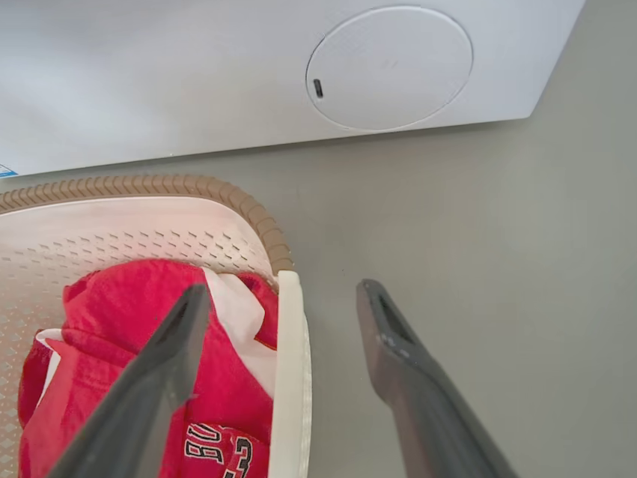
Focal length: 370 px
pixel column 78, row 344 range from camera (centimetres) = 19.4
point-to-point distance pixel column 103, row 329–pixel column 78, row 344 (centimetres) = 1.5
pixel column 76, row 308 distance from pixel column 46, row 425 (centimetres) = 6.3
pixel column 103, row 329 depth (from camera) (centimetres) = 20.0
